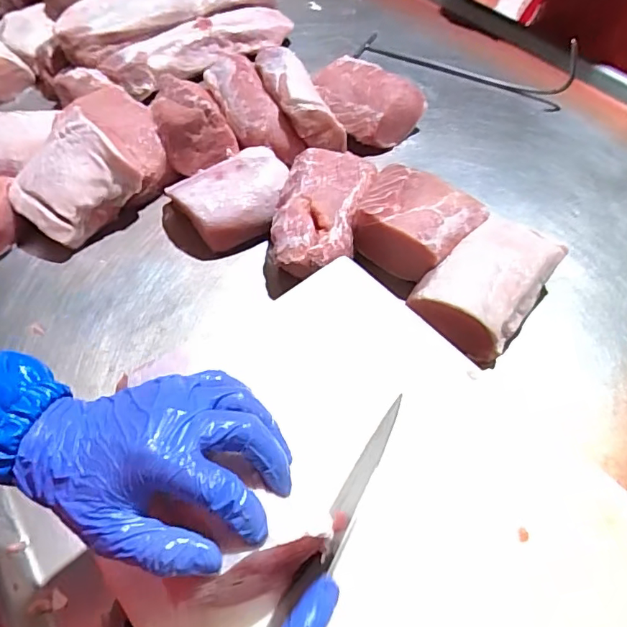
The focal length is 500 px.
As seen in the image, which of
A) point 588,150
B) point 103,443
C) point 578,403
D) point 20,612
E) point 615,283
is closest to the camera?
point 103,443

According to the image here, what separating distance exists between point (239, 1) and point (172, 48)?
7.24 inches

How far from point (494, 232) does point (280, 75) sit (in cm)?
36.8

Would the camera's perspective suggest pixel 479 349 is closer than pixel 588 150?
Yes

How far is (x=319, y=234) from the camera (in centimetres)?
59.9

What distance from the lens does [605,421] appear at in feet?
1.756

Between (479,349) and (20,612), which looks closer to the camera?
(20,612)

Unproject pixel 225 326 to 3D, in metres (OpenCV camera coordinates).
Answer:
(-0.103, 0.015, 0.592)

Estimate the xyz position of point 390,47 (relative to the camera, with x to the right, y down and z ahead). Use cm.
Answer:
(14.5, -49.8, 94.6)

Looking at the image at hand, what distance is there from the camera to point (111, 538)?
0.848ft

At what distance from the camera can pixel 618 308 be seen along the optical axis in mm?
612

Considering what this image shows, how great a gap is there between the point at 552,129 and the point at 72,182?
72.0 cm

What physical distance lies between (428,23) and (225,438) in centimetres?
101.1

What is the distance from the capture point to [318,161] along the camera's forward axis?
2.157ft

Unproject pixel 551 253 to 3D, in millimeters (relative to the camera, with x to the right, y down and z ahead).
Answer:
(276, -70, 585)

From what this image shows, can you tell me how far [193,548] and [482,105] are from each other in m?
0.814

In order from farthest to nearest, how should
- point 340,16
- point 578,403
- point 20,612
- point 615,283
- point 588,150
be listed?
point 340,16 → point 588,150 → point 615,283 → point 578,403 → point 20,612

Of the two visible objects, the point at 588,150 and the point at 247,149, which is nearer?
the point at 247,149

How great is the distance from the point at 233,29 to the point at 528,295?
26.99 inches

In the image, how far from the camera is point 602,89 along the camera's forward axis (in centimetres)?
86.7

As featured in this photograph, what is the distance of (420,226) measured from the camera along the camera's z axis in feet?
1.926

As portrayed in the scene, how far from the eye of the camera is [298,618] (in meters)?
0.265

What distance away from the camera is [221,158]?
68.5 centimetres
